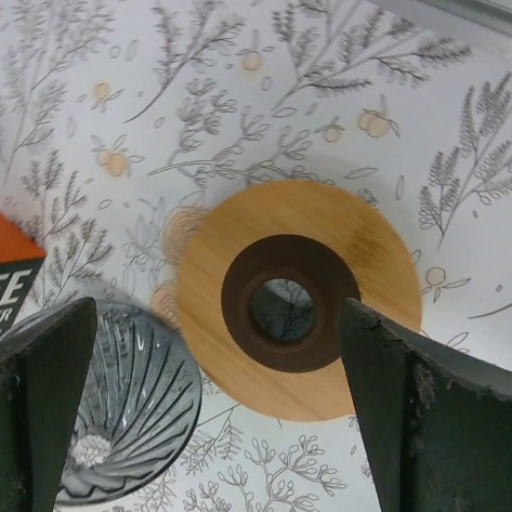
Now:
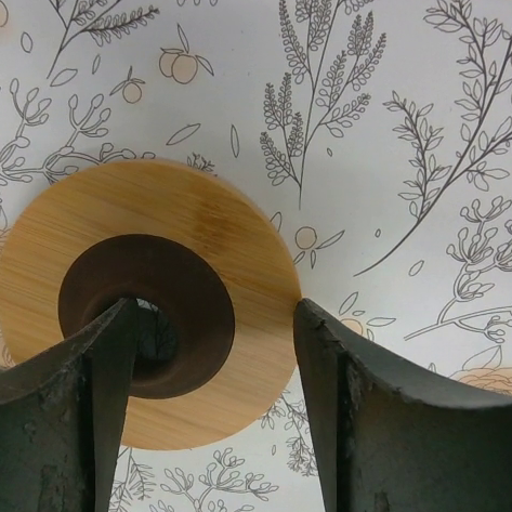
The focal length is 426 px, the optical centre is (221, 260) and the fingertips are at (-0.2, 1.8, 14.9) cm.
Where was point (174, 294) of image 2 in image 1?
[322, 289]
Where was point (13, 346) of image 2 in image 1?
[178, 296]
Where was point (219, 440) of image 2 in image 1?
[313, 421]
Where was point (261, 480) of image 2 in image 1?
[333, 474]
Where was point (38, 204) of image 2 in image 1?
[238, 195]
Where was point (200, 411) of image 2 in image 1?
[307, 391]
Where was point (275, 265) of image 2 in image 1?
[406, 290]
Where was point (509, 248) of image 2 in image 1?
out of view
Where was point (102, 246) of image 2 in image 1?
[275, 238]
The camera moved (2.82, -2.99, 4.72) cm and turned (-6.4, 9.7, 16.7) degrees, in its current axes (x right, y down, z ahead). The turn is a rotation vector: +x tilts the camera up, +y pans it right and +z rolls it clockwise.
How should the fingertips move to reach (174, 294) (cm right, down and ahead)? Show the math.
Match in image 1: (322, 289)
Lens distortion: small
Without the rotation = (322, 289) rotated by (6.4, -9.7, -16.7) degrees = (246, 223)
Disparity in x = 246 - 174 = 72 px
Pixels from centre = 246 - 221 = 25 px
Depth = (focal length * move right - pixels from centre * move ahead) / disparity = (426 * 2.82 - 25 * 4.72) / 72 = (1201.32 - 118) / 72 = 1083.32 / 72 = 15.0 cm
Right of the camera = (x - centre x) * depth / focal length = (174 - 221) * 15.0 / 426 = -1.7 cm
Down from the camera = (y - centre y) * depth / focal length = (294 - 260) * 15.0 / 426 = 1.2 cm
From the fingertips = (right, down, depth) - fingertips = (-1.7, 1.2, 15.0) - (-0.2, 1.8, 14.9) = (-1.5, -0.6, 0.1) cm
Between the fingers? yes
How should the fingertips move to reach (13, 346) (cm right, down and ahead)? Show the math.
Match in image 1: (178, 296)
Lens distortion: small
Without the rotation = (178, 296) rotated by (6.4, -9.7, -16.7) degrees = (110, 271)
Disparity in x = 110 - 13 = 97 px
Pixels from centre = 110 - 221 = -111 px
Depth = (focal length * move right - pixels from centre * move ahead) / disparity = (426 * 2.82 - (-111) * 4.72) / 97 = (1201.32 - (-523.92)) / 97 = 1725.24 / 97 = 17.8 cm
Right of the camera = (x - centre x) * depth / focal length = (13 - 221) * 17.8 / 426 = -8.7 cm
Down from the camera = (y - centre y) * depth / focal length = (346 - 260) * 17.8 / 426 = 3.6 cm
From the fingertips = (right, down, depth) - fingertips = (-8.7, 3.6, 17.8) - (-0.2, 1.8, 14.9) = (-8.5, 1.8, 2.9) cm
Between the fingers? no
